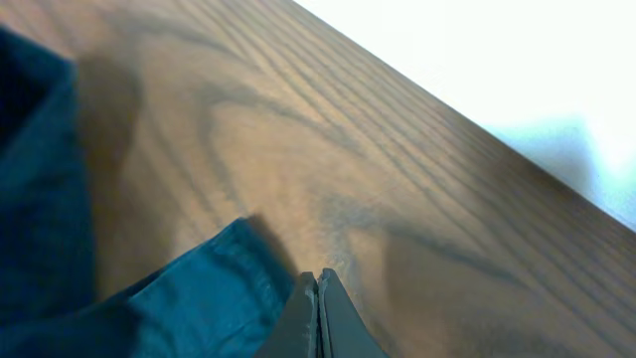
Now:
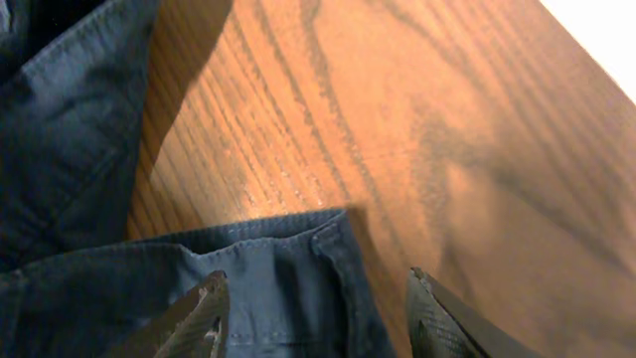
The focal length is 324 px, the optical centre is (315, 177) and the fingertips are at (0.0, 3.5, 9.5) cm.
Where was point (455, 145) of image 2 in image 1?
[351, 212]
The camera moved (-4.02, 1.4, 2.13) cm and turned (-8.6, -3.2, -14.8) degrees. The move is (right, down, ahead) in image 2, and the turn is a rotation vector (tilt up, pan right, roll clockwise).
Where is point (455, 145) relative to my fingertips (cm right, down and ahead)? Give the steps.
In image 1: (351, 212)
Lens distortion: small
With the camera's turn undone = (351, 212) rotated by (8.6, 3.2, 14.8) degrees = (365, 174)
Parallax in x = 365 - 455 = -90 px
Pixels from centre = 365 - 315 = 50 px
Depth = (focal length * move right - pixels from centre * move ahead) / parallax = (324 * (-4.02) - 50 * 2.13) / (-90) = (-1302.48 - 106.5) / (-90) = -1408.98 / (-90) = 15.7 cm
Right of the camera = (x - centre x) * depth / focal length = (455 - 315) * 15.7 / 324 = 6.8 cm
Down from the camera = (y - centre y) * depth / focal length = (145 - 177) * 15.7 / 324 = -1.6 cm
Offset = (right, down, depth) - fingertips = (6.8, -1.6, 15.7) - (0.0, 3.5, 9.5) = (6.8, -5.1, 6.2) cm
If I closed now, would that point be between the fingertips? no
